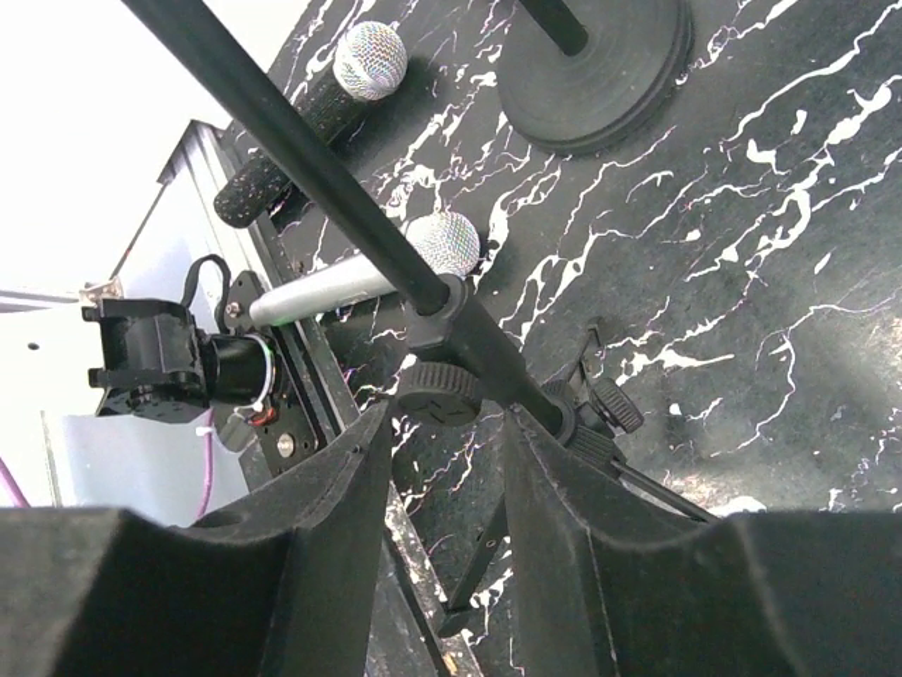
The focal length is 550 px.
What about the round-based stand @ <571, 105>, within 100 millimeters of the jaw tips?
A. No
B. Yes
A. No
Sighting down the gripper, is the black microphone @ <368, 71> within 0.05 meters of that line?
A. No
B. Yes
A. No
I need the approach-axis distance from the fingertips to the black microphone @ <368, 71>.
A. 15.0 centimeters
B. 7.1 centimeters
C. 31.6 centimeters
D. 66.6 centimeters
C. 31.6 centimeters
